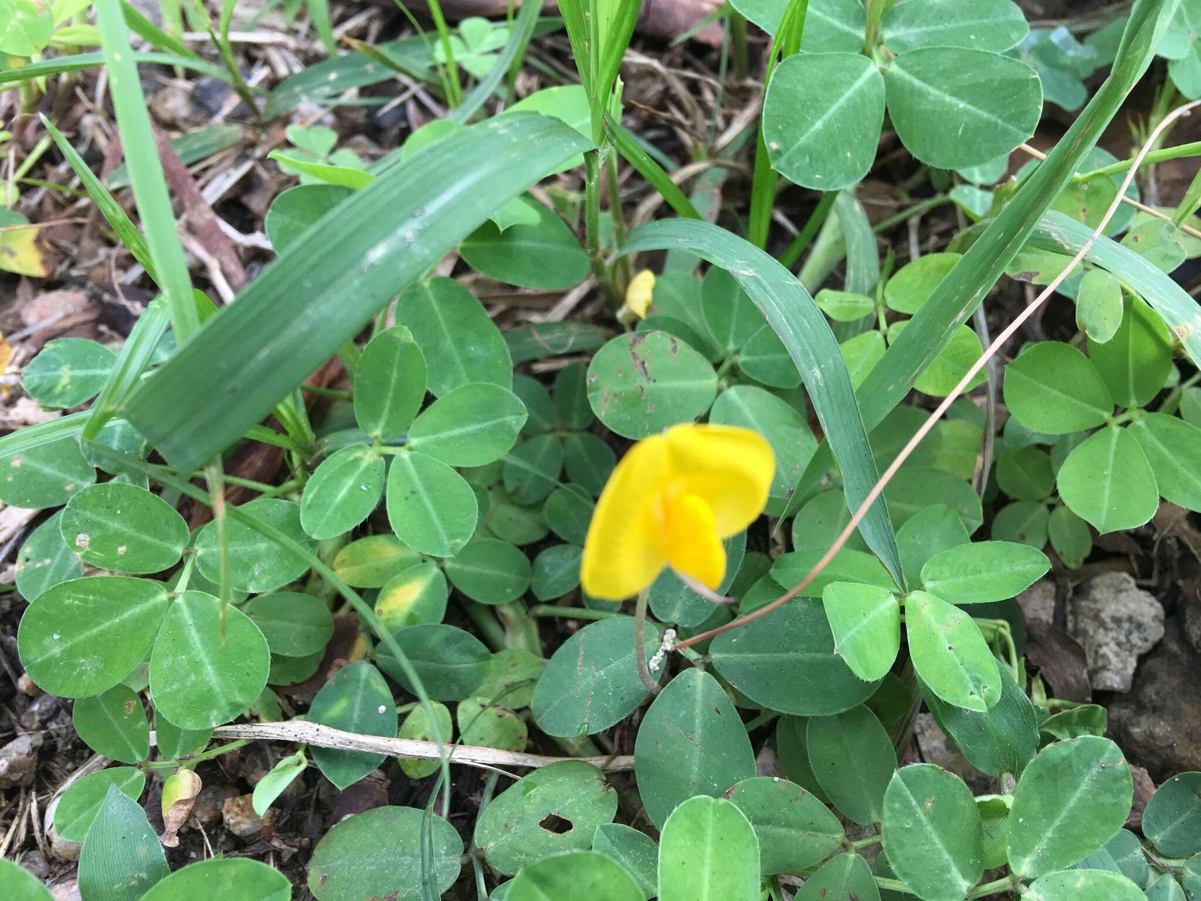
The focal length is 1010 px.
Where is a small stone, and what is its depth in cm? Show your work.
Position in the image: (1113, 627)
Edge pixels: (1112, 573), (1116, 691)
Size in pixels = √((1116 - 1112)² + (691 - 573)²) = 118 px
Real size ≈ 2.1 cm
Depth = focal length · real size / size in pixels = 1010 · 2.1 / 118 = 18.0 cm
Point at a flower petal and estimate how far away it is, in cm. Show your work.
Position in the image: (627, 527)
Edge pixels: (608, 599), (648, 437)
Size in pixels = √((648 - 608)² + (599 - 437)²) = 167 px
Real size ≈ 1.7 cm
Depth = focal length · real size / size in pixels = 1010 · 1.7 / 167 = 10.3 cm
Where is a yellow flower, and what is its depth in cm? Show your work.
Position in the image: (677, 507)
Edge pixels: (583, 584), (760, 437)
Size in pixels = √((760 - 583)² + (584 - 437)²) = 230 px
Real size ≈ 2.4 cm
Depth = focal length · real size / size in pixels = 1010 · 2.4 / 230 = 10.5 cm
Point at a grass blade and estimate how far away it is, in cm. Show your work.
Position in the image: (340, 283)
Edge pixels: (149, 437), (542, 117)
Size in pixels = √((542 - 149)² + (437 - 117)²) = 507 px
Real size ≈ 6.1 cm
Depth = focal length · real size / size in pixels = 1010 · 6.1 / 507 = 12.2 cm
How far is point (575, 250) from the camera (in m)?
0.18
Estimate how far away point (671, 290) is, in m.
0.19
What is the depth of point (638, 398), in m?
0.17
